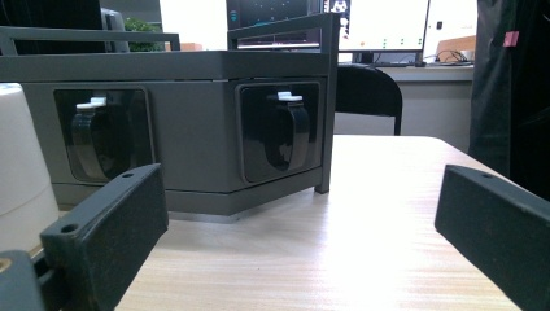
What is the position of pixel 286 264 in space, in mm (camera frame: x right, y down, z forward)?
(8, 72, 186)

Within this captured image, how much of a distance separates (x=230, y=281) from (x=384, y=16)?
1871mm

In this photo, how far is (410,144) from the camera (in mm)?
507

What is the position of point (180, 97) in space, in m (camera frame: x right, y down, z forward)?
(-0.067, -0.041, 0.202)

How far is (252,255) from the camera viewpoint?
195 millimetres

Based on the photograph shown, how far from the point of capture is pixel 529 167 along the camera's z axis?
3.769 feet

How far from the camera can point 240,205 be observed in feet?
0.725

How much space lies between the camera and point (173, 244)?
20.8 centimetres

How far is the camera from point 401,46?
168.8cm

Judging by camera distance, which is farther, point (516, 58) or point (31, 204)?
point (516, 58)

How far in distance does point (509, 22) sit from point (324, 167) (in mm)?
1321

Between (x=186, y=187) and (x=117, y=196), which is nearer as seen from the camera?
(x=117, y=196)

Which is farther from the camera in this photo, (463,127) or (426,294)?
(463,127)

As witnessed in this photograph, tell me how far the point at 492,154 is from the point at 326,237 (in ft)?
4.466

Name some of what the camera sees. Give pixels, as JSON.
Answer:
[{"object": "white cylinder", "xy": [20, 169]}]

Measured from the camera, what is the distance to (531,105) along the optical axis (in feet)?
3.661

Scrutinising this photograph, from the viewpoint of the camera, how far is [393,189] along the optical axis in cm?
30.6

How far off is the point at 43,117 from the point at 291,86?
0.675ft
